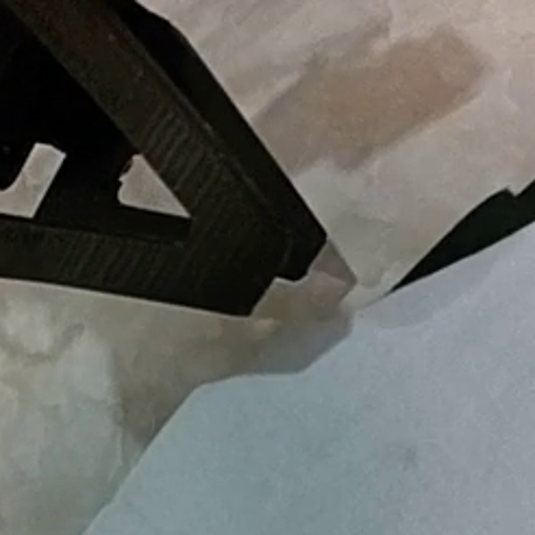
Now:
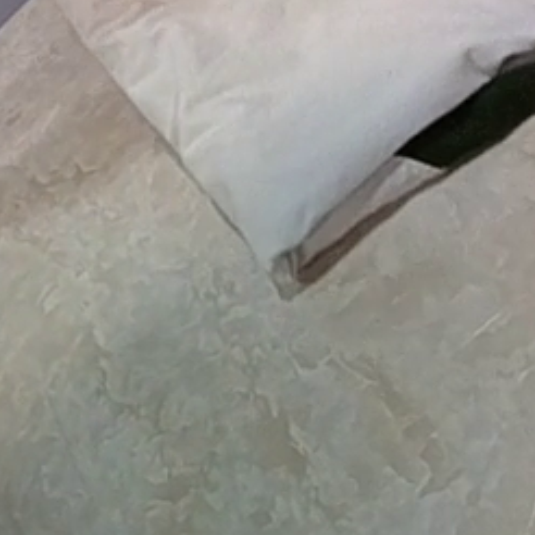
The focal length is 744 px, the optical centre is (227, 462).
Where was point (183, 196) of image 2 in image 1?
hidden
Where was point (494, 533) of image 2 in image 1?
out of view
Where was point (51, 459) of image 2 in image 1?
out of view
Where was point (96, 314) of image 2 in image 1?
out of view
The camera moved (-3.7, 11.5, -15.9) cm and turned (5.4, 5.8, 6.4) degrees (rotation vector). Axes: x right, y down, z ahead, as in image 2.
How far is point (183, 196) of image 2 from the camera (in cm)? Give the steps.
In image 1: hidden, so can't triangulate
Depth ≈ 41.3 cm
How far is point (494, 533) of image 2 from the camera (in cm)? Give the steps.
In image 1: out of view, so can't triangulate
Depth ≈ 27.1 cm
